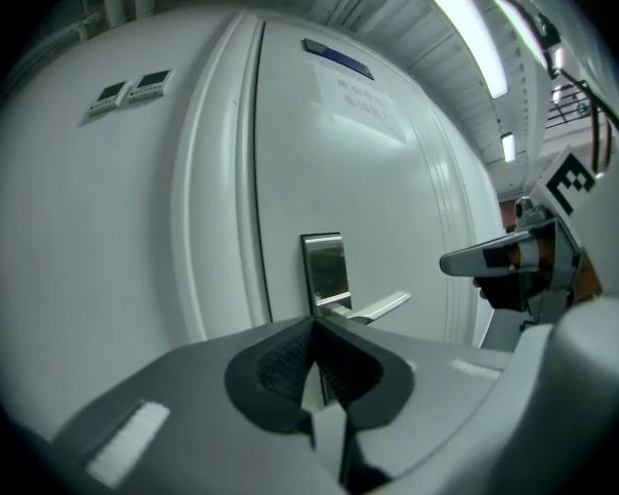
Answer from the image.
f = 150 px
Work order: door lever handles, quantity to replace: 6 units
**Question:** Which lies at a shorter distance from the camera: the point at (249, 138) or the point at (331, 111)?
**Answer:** the point at (249, 138)

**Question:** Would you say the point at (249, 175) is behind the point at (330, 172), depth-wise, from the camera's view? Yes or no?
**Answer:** no

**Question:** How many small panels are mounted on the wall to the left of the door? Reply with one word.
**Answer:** Two

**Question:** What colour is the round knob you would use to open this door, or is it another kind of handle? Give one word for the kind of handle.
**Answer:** Lever

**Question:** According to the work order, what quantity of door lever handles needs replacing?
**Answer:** 6 units

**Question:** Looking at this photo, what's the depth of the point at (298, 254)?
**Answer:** 22.5 centimetres

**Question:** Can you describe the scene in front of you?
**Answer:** I'm facing a closed, pale door with a metal lever handle and a paper notice near the top. Small panels are mounted on the pale wall to the left, and bright strip lights hang from the ceiling at the upper right. Another gripper-like device with a black-and-white square marker is visible on the right.

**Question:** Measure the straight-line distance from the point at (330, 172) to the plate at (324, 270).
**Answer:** 17.0 centimetres

